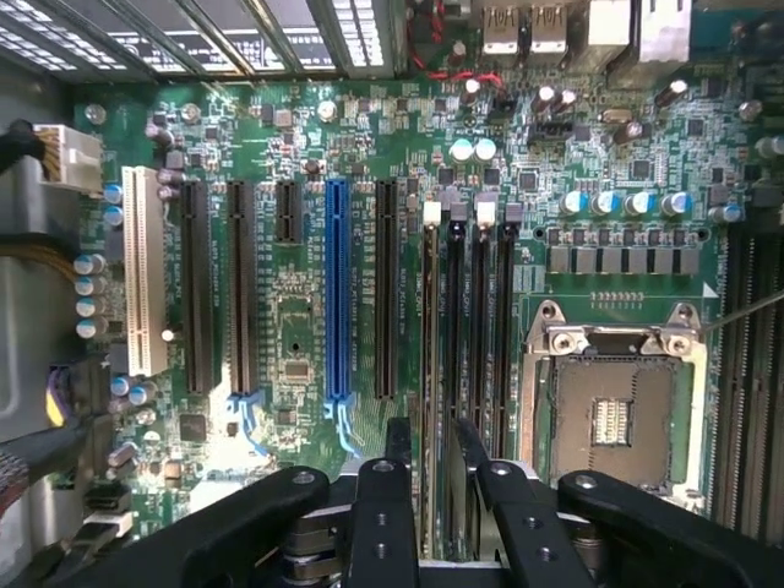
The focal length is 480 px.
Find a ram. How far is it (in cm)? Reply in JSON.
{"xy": [433, 355], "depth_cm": 20.3}
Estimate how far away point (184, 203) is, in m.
0.20
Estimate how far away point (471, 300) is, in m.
0.20
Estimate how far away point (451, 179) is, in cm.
19.8
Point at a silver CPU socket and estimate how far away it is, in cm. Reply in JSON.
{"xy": [613, 404], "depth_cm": 20.2}
